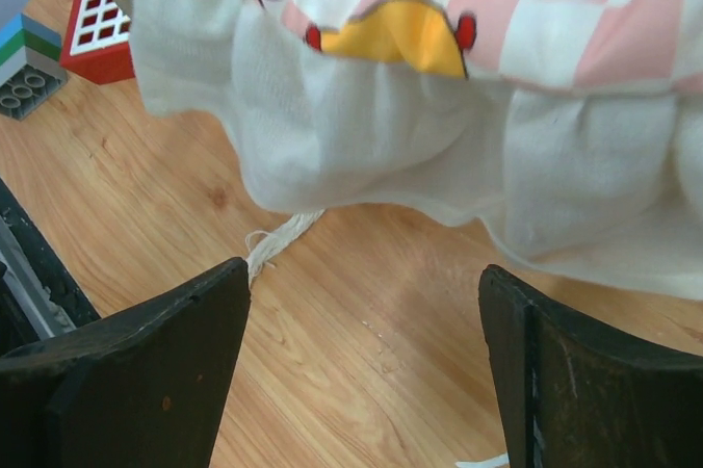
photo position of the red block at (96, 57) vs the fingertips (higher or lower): Higher
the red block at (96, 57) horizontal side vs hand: Left
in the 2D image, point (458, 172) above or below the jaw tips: Above
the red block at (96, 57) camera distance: 31.3 cm
